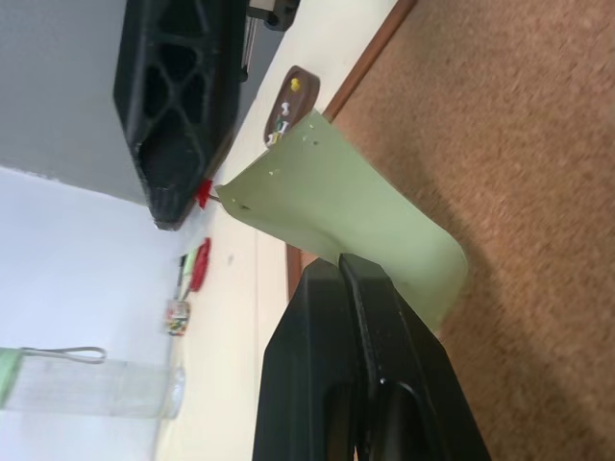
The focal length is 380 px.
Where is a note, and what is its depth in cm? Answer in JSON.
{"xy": [336, 206], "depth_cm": 12.5}
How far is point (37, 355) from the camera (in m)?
0.48
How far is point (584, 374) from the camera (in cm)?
9.4
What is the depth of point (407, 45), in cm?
20.7
